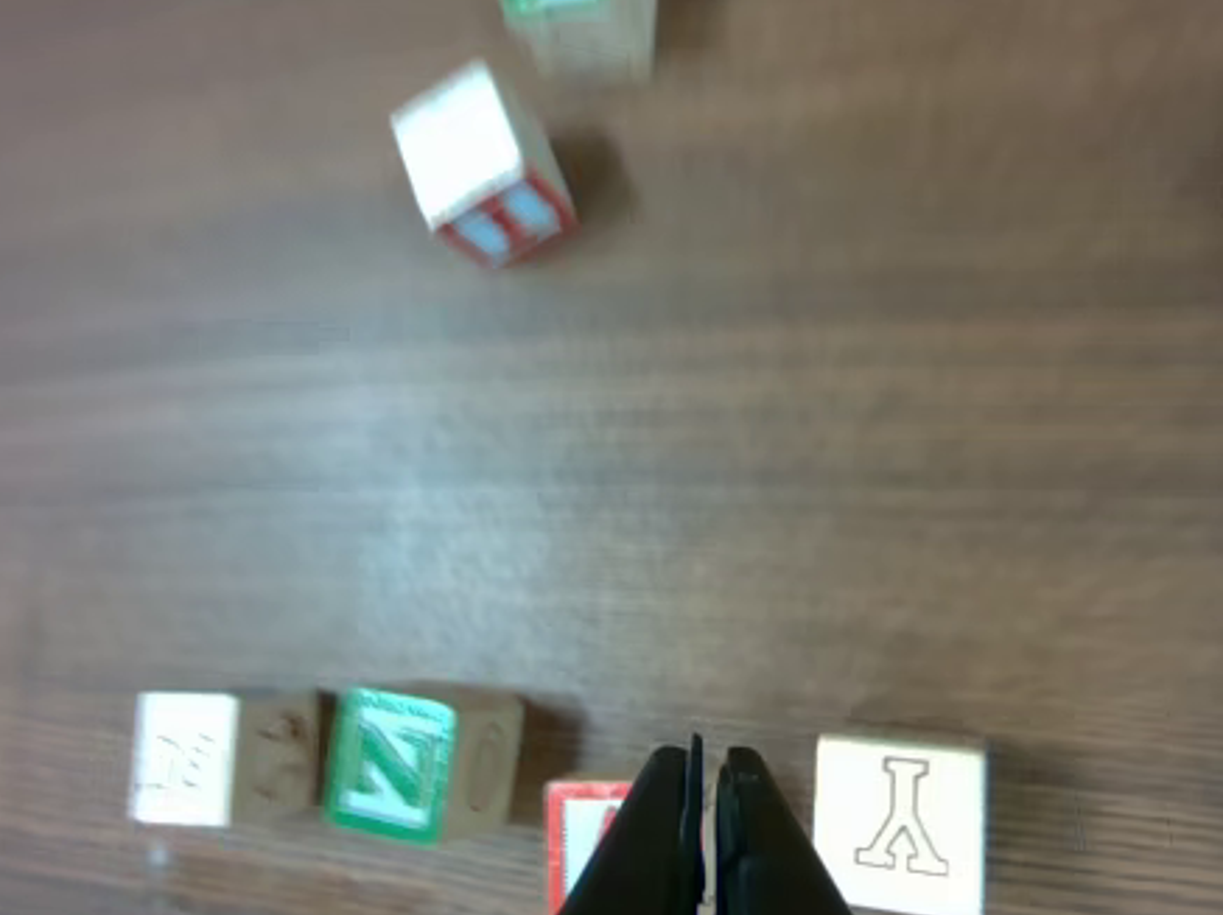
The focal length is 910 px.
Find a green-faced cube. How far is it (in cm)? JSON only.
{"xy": [421, 770], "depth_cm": 19.4}
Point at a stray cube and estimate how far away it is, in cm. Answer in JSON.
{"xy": [899, 790], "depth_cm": 16.4}
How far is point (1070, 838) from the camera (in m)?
0.181
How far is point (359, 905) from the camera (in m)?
0.226
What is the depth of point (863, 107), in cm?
22.4
